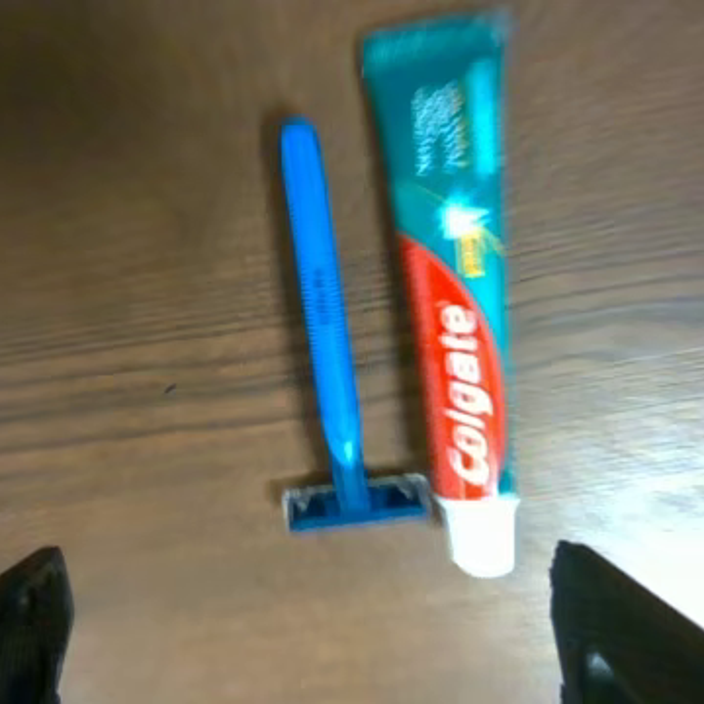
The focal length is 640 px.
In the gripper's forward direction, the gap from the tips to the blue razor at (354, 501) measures 8.0cm.
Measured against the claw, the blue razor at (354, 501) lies right.
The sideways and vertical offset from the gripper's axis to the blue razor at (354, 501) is 1.7cm to the right and 4.7cm down.
